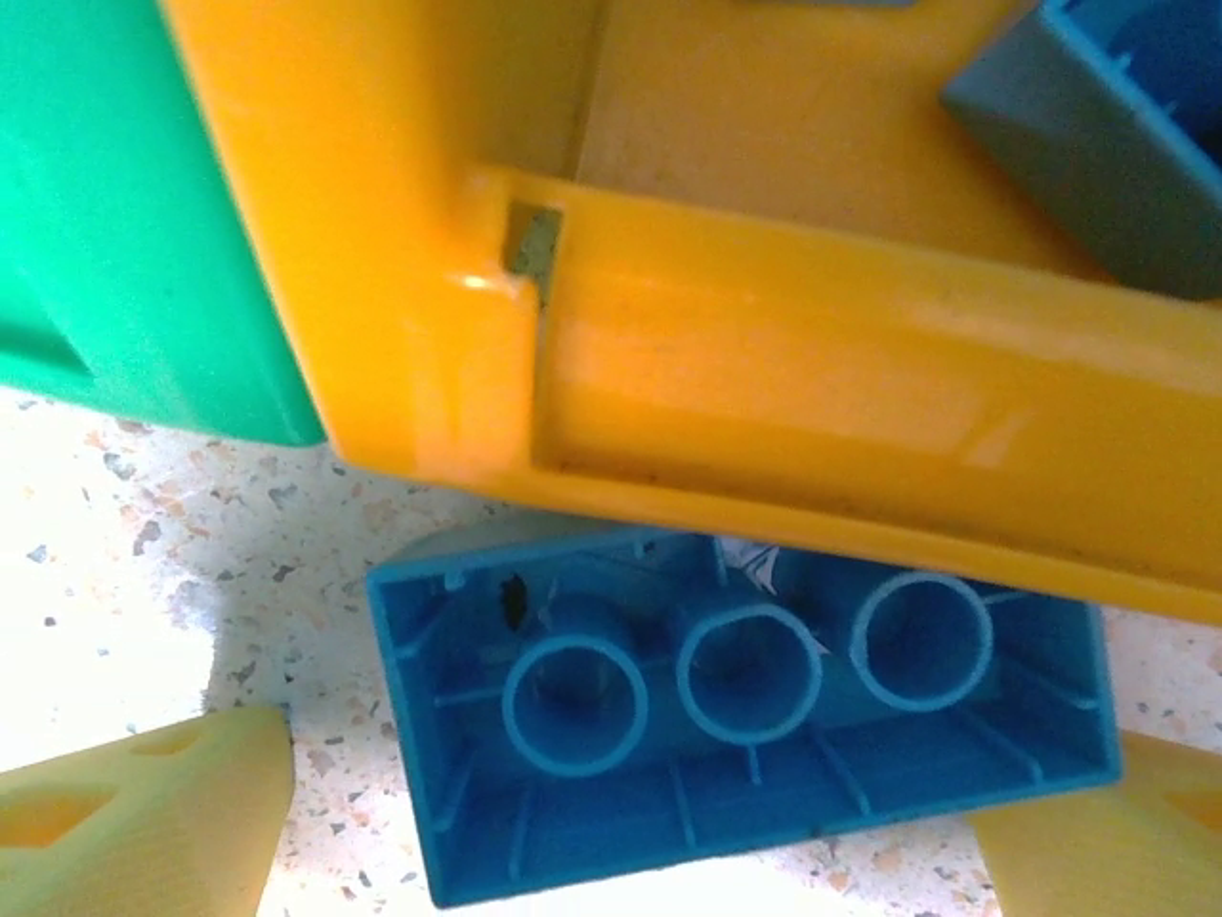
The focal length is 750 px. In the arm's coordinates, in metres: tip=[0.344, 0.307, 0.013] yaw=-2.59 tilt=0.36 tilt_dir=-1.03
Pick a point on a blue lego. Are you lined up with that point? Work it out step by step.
Blue lego: at (625, 702)
Where the gripper would land: (624, 743)
Offset right in the picture ≈ 0.000 m
Offset up in the picture ≈ 0.013 m
Picture right, in the arm's axes = (cos(yaw), sin(yaw)) = (cos(-2.59), sin(-2.59)) = (-0.852, -0.524)
Picture up, in the arm's axes = (-sin(yaw), cos(yaw)) = (0.524, -0.852)
Move = offset right × picture right + offset up × picture up = 0.000 × (-0.852, -0.524) + 0.013 × (0.524, -0.852) = (0.007, -0.011) m
New position = tip + move = (0.344, 0.307) + (0.007, -0.011) = (0.351, 0.296) m
Length of the move = √(0.007² + (-0.011)²) = 0.013 m
Lined up (within 0.02 m)? 0.013 < 0.02, so yes
